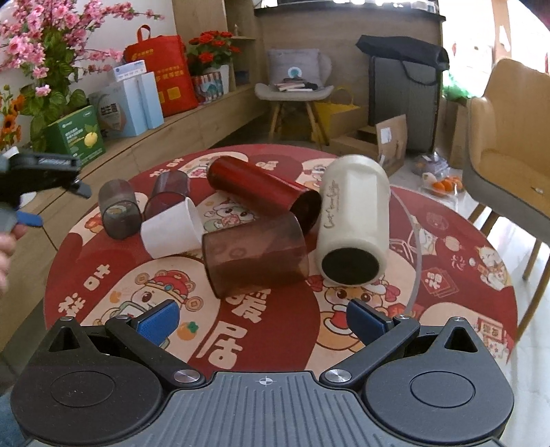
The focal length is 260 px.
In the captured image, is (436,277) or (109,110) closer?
(436,277)

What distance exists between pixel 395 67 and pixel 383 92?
0.185 meters

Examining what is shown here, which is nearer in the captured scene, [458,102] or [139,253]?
[139,253]

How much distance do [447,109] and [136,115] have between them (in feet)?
5.836

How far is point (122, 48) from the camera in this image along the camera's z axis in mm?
850

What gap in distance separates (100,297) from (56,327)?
227mm

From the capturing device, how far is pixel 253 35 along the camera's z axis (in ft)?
4.546

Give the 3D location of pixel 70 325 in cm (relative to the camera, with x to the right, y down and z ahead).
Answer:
(-7.0, 3.1, 6.8)

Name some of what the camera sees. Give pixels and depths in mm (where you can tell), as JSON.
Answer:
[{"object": "maroon cup", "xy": [168, 192], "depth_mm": 295}, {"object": "tan armchair", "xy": [508, 144]}, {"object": "cream tumbler", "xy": [354, 223], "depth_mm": 209}, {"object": "brown see-through cup", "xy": [254, 261]}, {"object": "smoky grey cup", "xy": [118, 213], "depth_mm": 319}, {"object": "white paper cup", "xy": [172, 232], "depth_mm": 266}]

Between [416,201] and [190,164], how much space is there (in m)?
0.476

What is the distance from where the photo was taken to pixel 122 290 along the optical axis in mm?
261

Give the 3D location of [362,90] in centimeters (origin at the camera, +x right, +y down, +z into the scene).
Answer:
(65.3, -101.5, 143.4)

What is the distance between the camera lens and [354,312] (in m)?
0.118

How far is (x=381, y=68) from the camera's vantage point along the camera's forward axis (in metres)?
1.133

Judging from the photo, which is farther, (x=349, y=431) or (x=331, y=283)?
(x=331, y=283)

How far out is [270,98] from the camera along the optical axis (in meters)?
1.252

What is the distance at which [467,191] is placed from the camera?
1.518 ft

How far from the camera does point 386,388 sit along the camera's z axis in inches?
1.90
